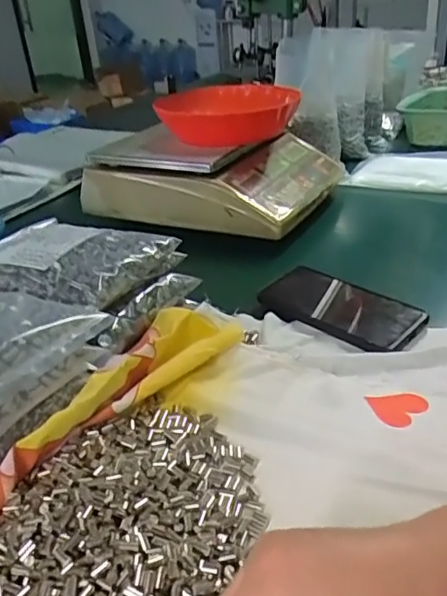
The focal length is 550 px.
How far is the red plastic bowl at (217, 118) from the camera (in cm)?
80.6
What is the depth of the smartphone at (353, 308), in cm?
54.7
